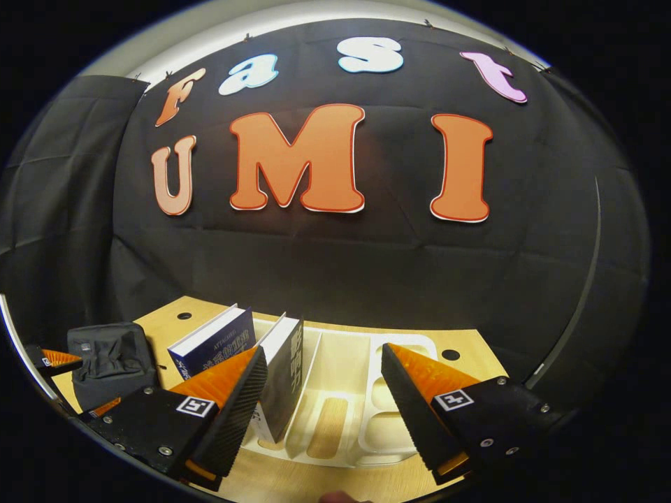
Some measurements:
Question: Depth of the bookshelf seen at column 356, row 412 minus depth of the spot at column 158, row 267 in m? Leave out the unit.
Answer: -0.429

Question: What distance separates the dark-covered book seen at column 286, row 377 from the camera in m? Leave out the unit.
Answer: 0.255

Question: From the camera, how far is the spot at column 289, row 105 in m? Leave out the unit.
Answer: 0.435

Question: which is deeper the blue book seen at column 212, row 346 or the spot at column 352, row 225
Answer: spot at column 352, row 225

